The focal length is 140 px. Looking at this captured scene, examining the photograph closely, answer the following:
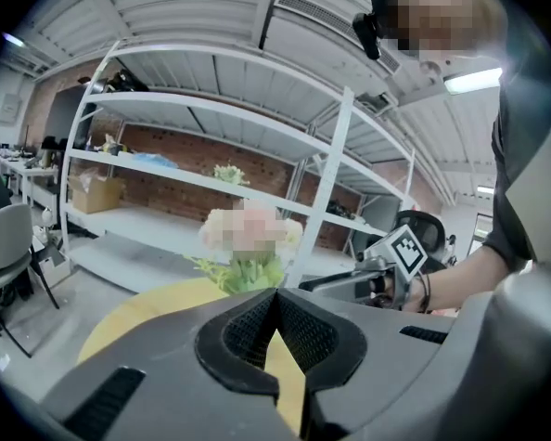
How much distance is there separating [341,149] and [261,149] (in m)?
0.729

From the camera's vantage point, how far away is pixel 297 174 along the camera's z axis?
139.0 centimetres

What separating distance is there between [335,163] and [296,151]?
338mm

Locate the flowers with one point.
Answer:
(248, 236)

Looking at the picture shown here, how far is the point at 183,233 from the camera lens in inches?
35.90

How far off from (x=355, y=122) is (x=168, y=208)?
75.51 inches

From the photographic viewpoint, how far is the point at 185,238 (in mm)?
856

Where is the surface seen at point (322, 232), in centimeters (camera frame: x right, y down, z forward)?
(59.4, 15.3, 172.9)

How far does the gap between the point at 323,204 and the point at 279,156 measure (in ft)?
2.332

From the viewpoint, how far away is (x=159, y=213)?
3.700ft

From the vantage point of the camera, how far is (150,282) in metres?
0.783

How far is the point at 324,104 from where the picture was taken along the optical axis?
2.938 feet

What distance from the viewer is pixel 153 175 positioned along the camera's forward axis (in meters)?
1.114

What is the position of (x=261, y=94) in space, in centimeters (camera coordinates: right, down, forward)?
(-11.8, -109.7, 96.8)

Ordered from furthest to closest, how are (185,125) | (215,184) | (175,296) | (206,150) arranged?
(206,150), (185,125), (215,184), (175,296)

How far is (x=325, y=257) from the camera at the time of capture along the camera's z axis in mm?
1383

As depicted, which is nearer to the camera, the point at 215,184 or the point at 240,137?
the point at 215,184

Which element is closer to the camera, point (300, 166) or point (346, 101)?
point (346, 101)
